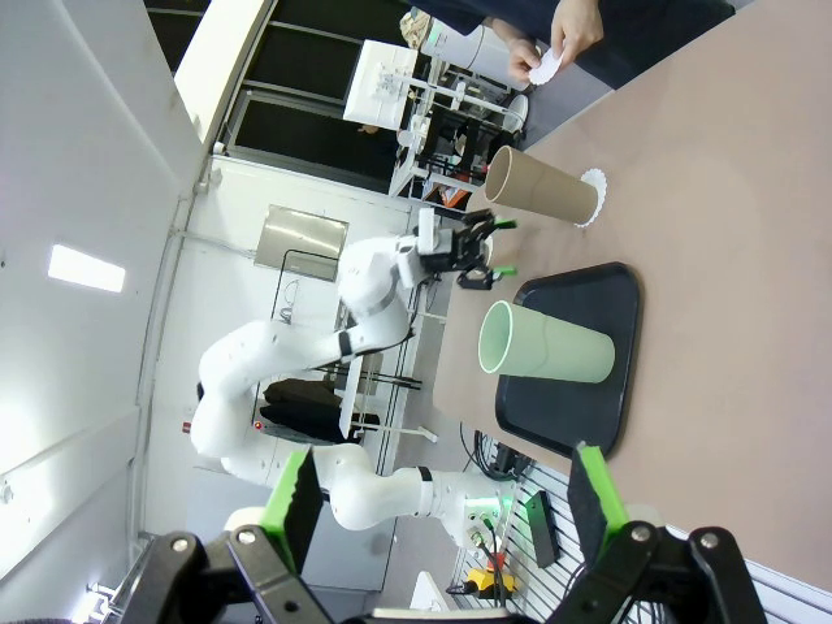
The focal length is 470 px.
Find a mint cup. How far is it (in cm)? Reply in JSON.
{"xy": [524, 343], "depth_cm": 51.0}
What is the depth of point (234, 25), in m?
3.852
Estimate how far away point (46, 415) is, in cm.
202.8
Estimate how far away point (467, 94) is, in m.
3.288
